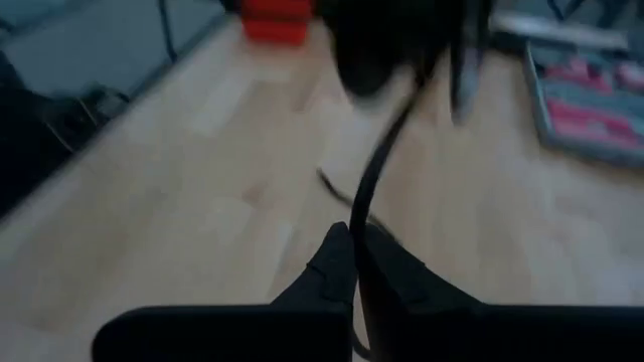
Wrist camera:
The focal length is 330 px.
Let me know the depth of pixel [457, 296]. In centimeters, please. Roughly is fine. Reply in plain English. From the viewpoint of this photo, pixel [457, 296] is 6 centimeters away.
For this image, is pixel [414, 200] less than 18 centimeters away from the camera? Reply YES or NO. NO
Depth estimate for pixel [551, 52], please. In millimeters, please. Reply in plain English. The estimated depth of pixel [551, 52] from the camera is 538 millimeters.
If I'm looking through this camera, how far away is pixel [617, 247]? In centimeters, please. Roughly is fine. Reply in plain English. The camera sees pixel [617, 247] at a depth of 31 centimeters.
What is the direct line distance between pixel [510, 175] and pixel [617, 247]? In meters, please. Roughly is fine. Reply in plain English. Pixel [510, 175] and pixel [617, 247] sit about 0.12 meters from each other.
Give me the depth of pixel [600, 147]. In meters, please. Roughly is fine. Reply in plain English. The camera is separated from pixel [600, 147] by 0.38 meters.
